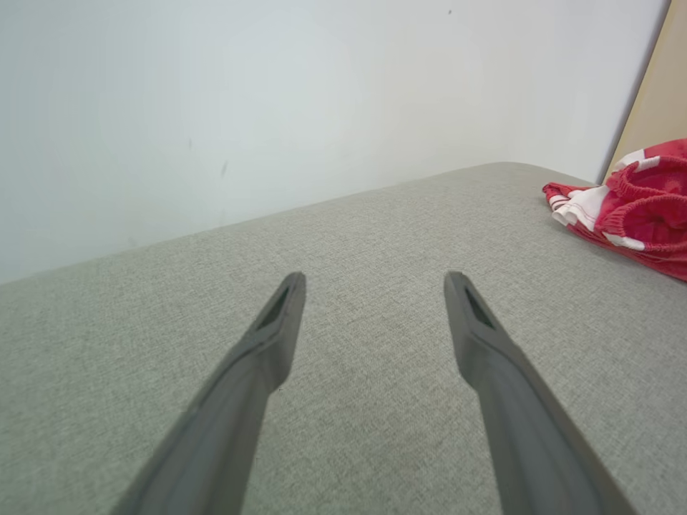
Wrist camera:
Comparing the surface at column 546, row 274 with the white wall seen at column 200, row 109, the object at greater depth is the white wall seen at column 200, row 109.
